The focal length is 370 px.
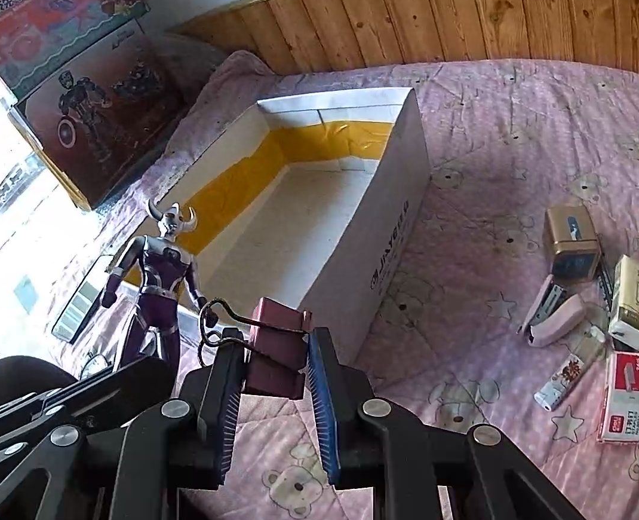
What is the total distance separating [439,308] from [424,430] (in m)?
0.26

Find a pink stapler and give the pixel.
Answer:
(558, 309)

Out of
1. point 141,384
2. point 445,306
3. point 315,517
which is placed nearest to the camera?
point 141,384

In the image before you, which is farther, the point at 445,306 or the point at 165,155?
the point at 165,155

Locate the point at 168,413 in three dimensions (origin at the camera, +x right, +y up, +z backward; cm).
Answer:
(-3.4, -3.6, -7.4)

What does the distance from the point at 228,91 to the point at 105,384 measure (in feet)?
2.83

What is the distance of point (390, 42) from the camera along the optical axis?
0.66 metres

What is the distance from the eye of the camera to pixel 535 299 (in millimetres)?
269

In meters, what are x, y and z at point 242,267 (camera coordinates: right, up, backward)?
(-0.093, -0.009, -0.441)

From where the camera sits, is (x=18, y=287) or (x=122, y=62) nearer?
(x=18, y=287)

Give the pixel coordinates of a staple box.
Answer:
(623,397)

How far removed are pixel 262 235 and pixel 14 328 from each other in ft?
1.96

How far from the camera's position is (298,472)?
25.9 cm

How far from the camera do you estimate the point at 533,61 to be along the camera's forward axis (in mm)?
527

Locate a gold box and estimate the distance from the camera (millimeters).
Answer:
(573, 238), 261 millimeters

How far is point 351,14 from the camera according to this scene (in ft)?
2.11

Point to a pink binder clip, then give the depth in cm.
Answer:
[277,351], 11.6 cm

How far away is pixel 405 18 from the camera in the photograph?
0.60 metres

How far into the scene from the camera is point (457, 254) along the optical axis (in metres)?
0.35

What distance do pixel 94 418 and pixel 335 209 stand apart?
38.4cm

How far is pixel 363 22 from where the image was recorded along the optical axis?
0.65 meters
